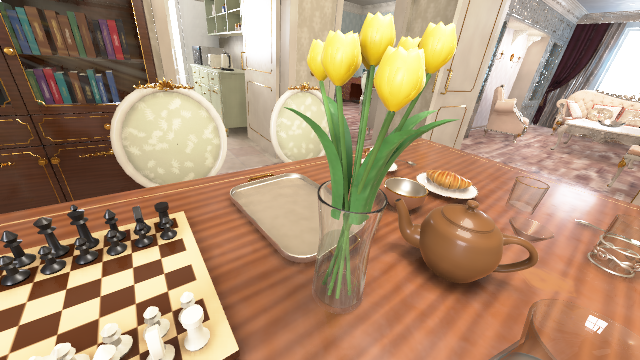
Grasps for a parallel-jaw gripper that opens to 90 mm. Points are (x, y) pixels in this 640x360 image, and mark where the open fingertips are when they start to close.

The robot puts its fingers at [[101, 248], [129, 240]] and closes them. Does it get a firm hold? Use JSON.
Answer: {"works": true}

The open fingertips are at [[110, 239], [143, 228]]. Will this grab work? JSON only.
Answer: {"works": false, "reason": "misses"}

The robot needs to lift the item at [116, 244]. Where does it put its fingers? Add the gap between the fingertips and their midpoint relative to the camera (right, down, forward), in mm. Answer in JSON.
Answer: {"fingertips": [[99, 246], [130, 245]], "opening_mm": 48, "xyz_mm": [-359, 115, 428]}

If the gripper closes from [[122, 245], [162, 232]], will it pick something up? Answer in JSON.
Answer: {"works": false, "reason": "blocked"}

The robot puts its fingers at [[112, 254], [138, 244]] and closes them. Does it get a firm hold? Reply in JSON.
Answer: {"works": false, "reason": "finger_hits_object"}

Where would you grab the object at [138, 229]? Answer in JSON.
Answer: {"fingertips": [[130, 242], [155, 234]]}

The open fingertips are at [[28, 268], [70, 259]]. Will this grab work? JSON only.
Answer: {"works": true}

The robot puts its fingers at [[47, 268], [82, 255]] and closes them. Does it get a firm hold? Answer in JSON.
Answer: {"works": false, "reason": "blocked"}

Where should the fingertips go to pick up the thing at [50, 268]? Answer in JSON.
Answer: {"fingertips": [[33, 269], [68, 255]]}

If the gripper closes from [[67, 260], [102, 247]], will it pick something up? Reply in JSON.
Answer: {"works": true}

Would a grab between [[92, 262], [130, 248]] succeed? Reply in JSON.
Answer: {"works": false, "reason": "misses"}

